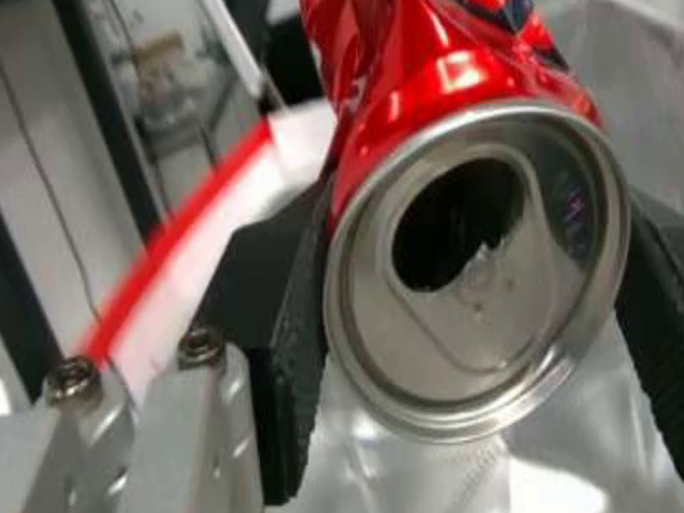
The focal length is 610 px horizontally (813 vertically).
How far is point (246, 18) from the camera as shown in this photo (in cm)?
117.3

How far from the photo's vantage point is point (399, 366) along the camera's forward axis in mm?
123

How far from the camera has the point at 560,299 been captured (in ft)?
0.384

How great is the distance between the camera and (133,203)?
1252 mm

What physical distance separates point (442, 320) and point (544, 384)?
24 millimetres

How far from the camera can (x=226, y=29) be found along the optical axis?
110.0 centimetres

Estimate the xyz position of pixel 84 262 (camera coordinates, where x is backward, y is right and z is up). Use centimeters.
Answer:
(-106.9, -42.1, -0.5)

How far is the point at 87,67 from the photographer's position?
3.782ft

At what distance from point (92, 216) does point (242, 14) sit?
1.258 feet

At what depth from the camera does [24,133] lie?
3.156 ft

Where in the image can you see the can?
[419, 20]

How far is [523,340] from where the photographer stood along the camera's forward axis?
122 millimetres

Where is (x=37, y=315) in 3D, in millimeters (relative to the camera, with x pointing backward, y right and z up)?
(-824, -380, -54)

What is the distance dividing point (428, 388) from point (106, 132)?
3.870 feet
